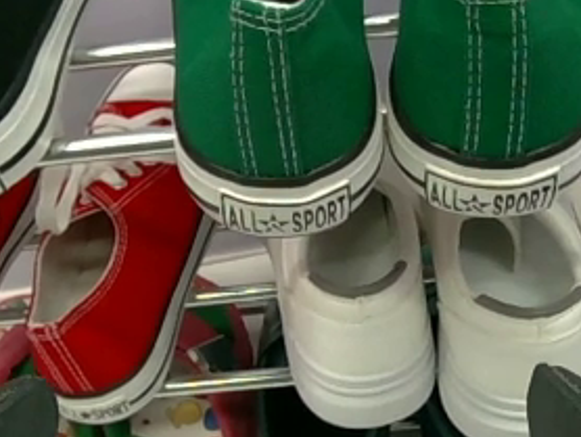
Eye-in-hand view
From this vantage point, how far off is the spot at (410,136), in metres? Reply in plain English.
About 0.246 meters.
Compute the depth of the spot at (458,218) in camera coordinates. Use metres. Reply in plain English.
I'd estimate 0.367 meters.
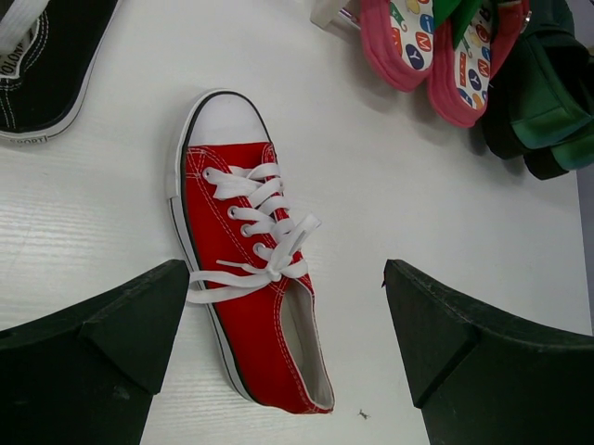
From this vantage point, how far off is the spot at (145,362), in metres? Reply in plain English.
About 0.110 meters.
Compute the depth of the spot at (163,335) in camera coordinates. Use metres. Reply in plain English.
I'd estimate 0.125 meters.
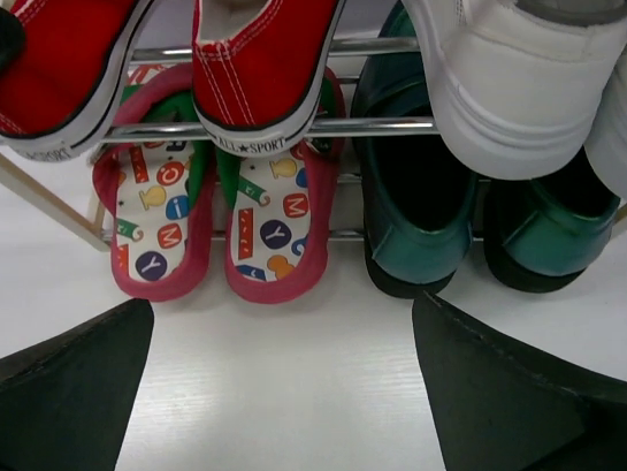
From this vantage point, how far off is the spot at (113,152), in metres? Reply in plain English.
About 0.379 meters.
Compute the depth of the spot at (223,427) in camera coordinates. Use metres. Reply in plain English.
I'd estimate 0.372 meters.
